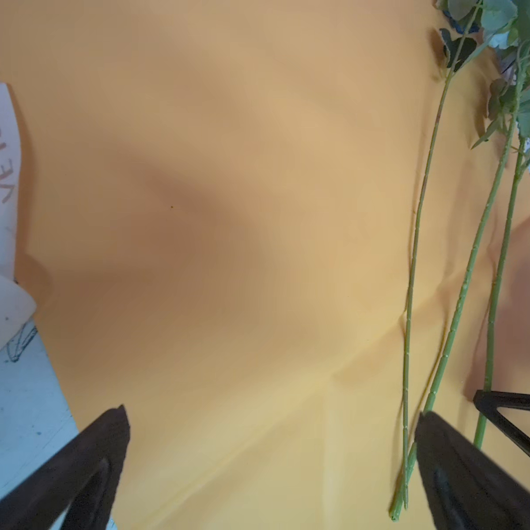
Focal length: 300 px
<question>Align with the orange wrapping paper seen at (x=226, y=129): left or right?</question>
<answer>Aligning the TCP with the orange wrapping paper seen at (x=226, y=129) requires a shift to the left.</answer>
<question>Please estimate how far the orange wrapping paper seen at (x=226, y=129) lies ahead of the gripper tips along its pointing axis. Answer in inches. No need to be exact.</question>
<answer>Depth-wise, along the approach, the orange wrapping paper seen at (x=226, y=129) lies in front of the fingers by 5 in.</answer>
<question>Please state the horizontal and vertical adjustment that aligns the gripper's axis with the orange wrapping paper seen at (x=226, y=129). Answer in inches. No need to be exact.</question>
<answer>The in-plane displacement from the gripper axis to the orange wrapping paper seen at (x=226, y=129) amounts to 1 in left and 3 in up.</answer>
